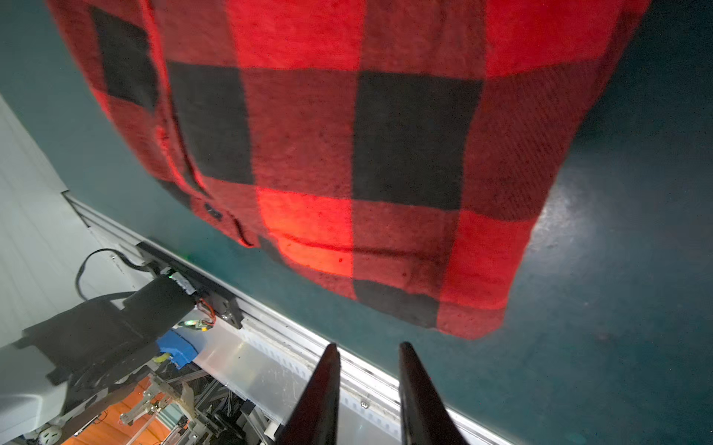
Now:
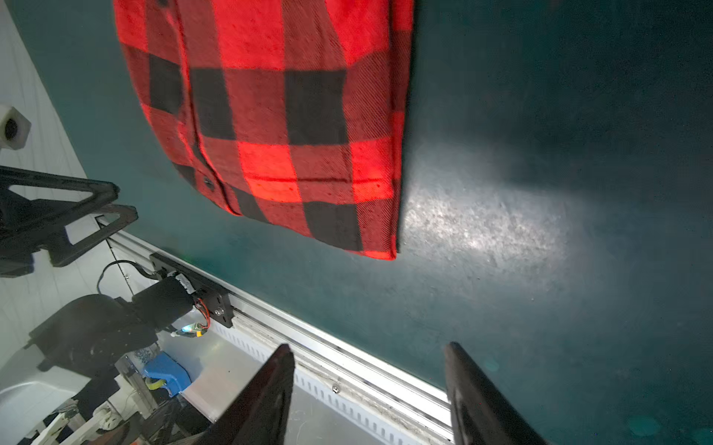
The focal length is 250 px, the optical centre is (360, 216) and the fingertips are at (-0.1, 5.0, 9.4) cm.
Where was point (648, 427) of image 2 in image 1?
out of view
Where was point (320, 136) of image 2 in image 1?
[409, 191]
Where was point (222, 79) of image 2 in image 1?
[237, 86]
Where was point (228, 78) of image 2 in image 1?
[249, 84]
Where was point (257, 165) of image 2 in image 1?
[291, 222]
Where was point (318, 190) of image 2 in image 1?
[386, 268]
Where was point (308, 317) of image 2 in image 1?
[336, 340]
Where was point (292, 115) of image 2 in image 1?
[363, 152]
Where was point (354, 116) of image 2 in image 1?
[485, 173]
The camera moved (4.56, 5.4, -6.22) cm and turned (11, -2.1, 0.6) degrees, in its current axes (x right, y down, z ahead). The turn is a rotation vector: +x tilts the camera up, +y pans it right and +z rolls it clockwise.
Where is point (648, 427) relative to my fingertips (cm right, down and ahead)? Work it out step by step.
Match in image 1: out of view, so can't triangulate
Depth by eye ≈ 15.1 cm
Right of the camera ≈ 17.4 cm
Down from the camera ≈ 12.0 cm
Offset = (right, down, depth) - fingertips = (17.4, 12.0, 15.1) - (-0.1, 5.0, 9.4) = (17.5, 7.0, 5.7) cm
Is that point where the fingertips would close? no
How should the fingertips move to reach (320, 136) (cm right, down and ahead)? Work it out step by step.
Match in image 1: (409, 191)
Lens distortion: small
Without the rotation = (409, 191) rotated by (-11, 2.1, -0.6) degrees = (419, 239)
Parallax in y = 239 - 136 = 103 px
Pixels from centre = 239 - 216 = 23 px
Depth = (focal length · move down - pixels from centre · move ahead) / parallax = (250 · 5.4 - 23 · (-6.22)) / 103 = (1350 - (-143.06)) / 103 = 1493.06 / 103 = 14.5 cm
Right of the camera ≈ -2.3 cm
Down from the camera ≈ -4.3 cm
Offset = (right, down, depth) - fingertips = (-2.3, -4.3, 14.5) - (-0.1, 5.0, 9.4) = (-2.2, -9.3, 5.1) cm
Is that point where the fingertips would close? no
